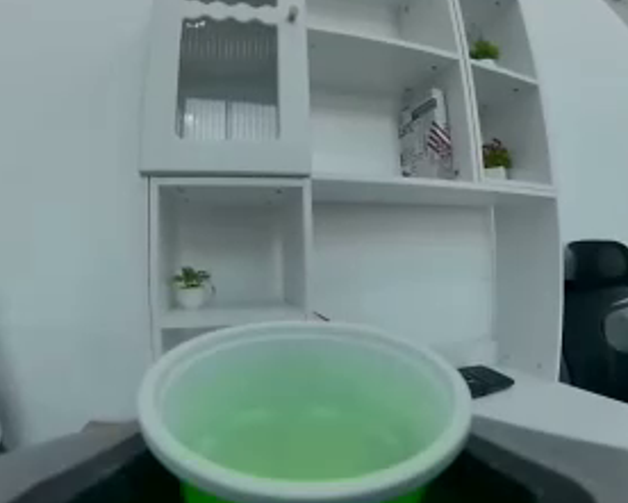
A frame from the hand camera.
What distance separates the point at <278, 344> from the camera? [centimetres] 11.0 cm.
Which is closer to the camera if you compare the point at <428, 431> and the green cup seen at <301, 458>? The point at <428, 431>.
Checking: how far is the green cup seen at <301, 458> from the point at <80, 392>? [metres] 0.909 m.
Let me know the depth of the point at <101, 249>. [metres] 0.764 m.
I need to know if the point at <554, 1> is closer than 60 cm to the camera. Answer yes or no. No.
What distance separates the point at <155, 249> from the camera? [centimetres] 52.5 cm.
